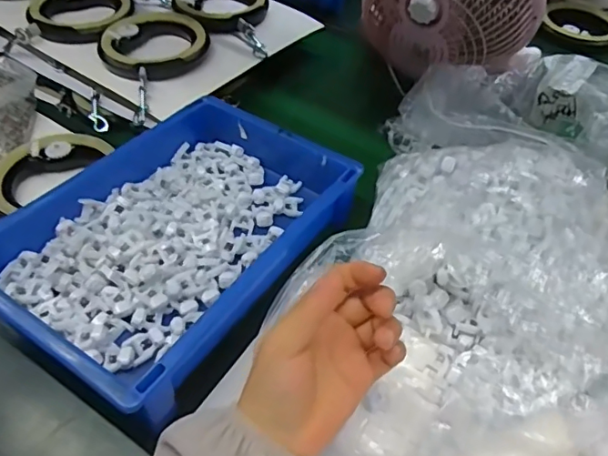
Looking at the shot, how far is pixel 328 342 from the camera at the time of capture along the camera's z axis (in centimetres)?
34.2

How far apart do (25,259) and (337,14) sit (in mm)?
604

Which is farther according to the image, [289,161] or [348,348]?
[289,161]

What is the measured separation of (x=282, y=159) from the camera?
566 mm

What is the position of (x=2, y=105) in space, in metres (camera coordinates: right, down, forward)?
(-0.320, -0.131, 0.568)

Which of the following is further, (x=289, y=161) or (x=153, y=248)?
(x=289, y=161)

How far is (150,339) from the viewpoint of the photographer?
1.377ft

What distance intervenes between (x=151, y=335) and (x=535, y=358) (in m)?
0.302

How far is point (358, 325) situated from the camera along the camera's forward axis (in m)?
0.355

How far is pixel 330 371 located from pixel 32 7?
625 mm

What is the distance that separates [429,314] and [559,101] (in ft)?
1.106

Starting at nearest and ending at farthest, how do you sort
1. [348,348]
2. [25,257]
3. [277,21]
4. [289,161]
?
[348,348] < [25,257] < [289,161] < [277,21]

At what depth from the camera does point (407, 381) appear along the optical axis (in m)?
0.422

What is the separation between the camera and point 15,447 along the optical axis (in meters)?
0.395

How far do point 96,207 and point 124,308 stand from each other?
114 mm

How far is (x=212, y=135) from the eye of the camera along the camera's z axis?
0.593 metres

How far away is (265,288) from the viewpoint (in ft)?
1.505

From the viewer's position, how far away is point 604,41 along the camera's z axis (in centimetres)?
80.4

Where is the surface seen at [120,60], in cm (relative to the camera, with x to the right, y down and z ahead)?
(-22.8, -20.9, 66.0)

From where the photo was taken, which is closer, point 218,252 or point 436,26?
point 218,252

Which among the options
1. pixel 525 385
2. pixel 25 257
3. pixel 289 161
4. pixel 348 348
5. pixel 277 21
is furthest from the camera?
pixel 277 21

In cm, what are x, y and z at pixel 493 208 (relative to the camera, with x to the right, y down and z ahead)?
(16.9, -1.7, 46.3)

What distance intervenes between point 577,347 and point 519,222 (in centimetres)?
11.5
